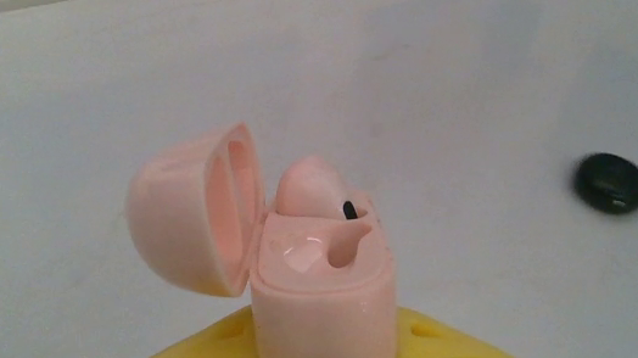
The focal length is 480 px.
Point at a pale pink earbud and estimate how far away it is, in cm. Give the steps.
Location: (312, 190)
Edge pixels: (279, 184), (348, 188)
Size in pixels = sqrt((348 - 279)^2 + (188 - 184)^2) = 69 px
Real size ≈ 1.2 cm
Distance = focal length * real size / size in pixels = 480 * 1.2 / 69 = 8.3 cm
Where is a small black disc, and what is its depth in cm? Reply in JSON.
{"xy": [611, 185], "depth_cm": 31.5}
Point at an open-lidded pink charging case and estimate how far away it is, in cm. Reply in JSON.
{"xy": [317, 264], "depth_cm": 7.1}
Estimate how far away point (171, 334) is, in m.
0.238
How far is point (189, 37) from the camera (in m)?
0.440
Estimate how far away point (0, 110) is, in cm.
34.8
